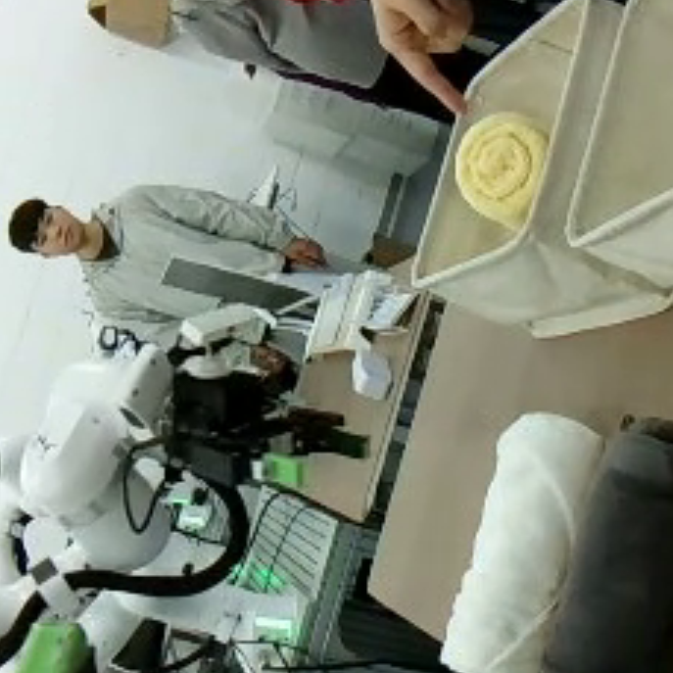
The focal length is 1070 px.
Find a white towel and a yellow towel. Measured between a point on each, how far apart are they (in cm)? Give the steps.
White towel: pixel (504, 606), depth ~ 77.1 cm
Yellow towel: pixel (504, 148), depth ~ 77.5 cm
Gap across the image ~ 33.7 cm
Depth gap = 77.5 - 77.1 = 0.4 cm
Distance = sqrt(gap across the image**2 + depth gap**2) = sqrt(33.7**2 + 0.4**2) = 33.7 cm
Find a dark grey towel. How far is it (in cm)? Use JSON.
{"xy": [653, 504], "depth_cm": 62.9}
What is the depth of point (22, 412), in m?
4.451
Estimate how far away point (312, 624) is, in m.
2.104
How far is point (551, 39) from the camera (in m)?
0.879
